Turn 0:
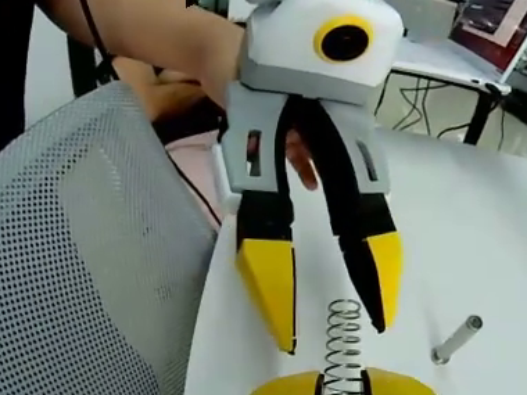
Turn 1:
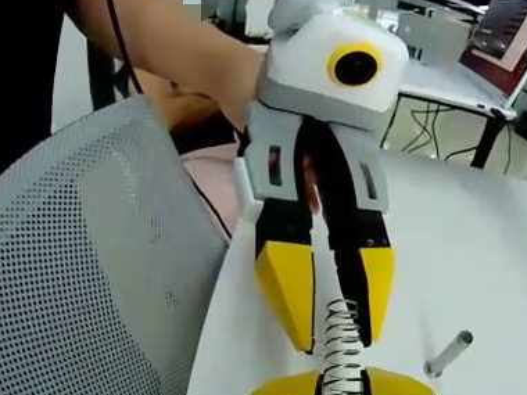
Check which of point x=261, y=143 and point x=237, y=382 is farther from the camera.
point x=237, y=382

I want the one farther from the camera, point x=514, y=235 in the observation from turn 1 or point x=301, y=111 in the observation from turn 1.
point x=514, y=235 in the observation from turn 1

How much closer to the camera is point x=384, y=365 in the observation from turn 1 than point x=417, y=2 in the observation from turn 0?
3518 millimetres

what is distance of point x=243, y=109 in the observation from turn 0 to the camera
roughly 144 millimetres

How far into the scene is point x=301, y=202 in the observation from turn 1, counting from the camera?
roughly 142 millimetres

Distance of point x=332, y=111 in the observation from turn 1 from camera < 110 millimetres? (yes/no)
no

